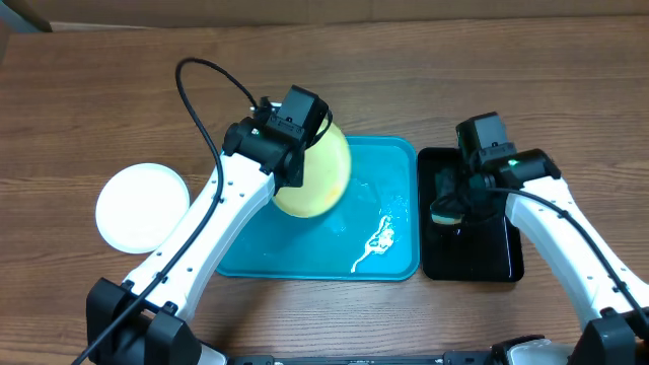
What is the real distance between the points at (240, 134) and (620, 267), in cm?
41.2
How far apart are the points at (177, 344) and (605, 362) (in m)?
0.375
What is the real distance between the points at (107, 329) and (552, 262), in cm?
45.3
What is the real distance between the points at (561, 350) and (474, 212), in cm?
24.1
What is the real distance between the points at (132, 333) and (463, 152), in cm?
48.4
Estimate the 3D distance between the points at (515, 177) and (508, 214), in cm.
4.7
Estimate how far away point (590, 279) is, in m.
0.447
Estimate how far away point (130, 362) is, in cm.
44.1
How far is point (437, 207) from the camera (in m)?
0.742
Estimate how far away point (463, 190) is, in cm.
69.8
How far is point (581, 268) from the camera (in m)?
0.457
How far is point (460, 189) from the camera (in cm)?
71.0
